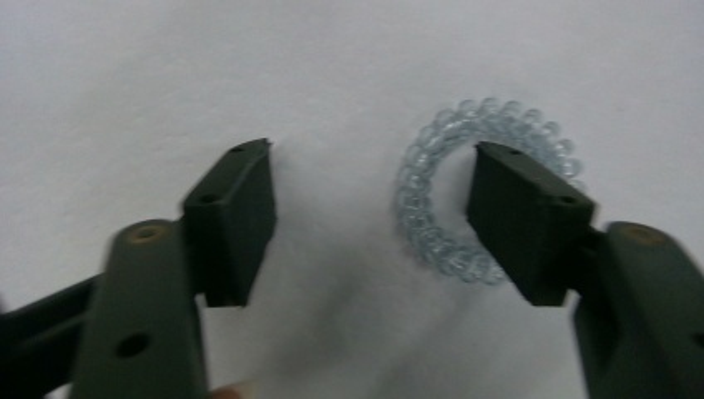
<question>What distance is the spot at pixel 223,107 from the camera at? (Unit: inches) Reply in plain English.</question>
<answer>The camera is separated from the spot at pixel 223,107 by 4.1 in.</answer>
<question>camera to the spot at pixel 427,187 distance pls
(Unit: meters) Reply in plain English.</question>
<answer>The distance between the lens and the spot at pixel 427,187 is 0.105 m.</answer>
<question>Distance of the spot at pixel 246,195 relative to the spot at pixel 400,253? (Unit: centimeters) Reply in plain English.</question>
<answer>The actual distance between the spot at pixel 400,253 and the spot at pixel 246,195 is close to 5.0 cm.</answer>
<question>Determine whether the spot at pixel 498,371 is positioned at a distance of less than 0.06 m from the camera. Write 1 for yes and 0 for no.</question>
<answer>0</answer>
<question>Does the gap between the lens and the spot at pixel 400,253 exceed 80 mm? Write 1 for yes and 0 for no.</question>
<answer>1</answer>
